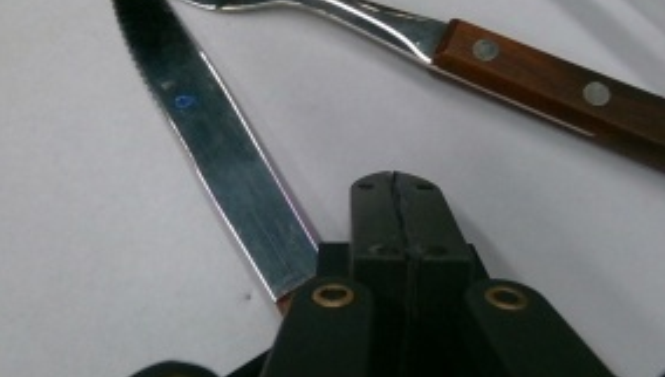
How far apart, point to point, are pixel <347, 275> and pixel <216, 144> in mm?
54

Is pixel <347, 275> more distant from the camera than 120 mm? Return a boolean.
false

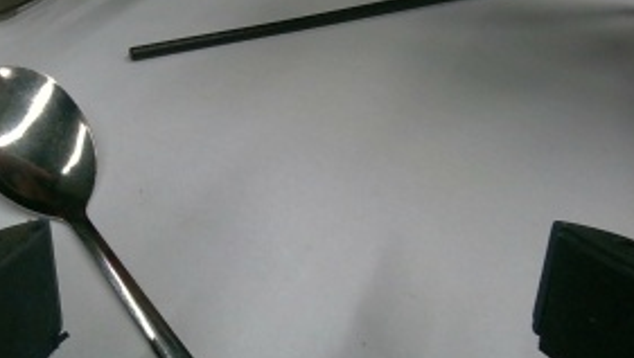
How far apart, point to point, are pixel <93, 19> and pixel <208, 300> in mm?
139

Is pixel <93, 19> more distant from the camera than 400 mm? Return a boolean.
false

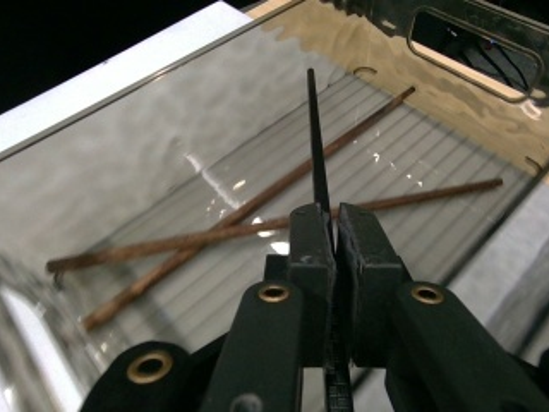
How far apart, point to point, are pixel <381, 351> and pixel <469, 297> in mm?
131

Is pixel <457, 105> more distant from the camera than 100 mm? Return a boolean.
true

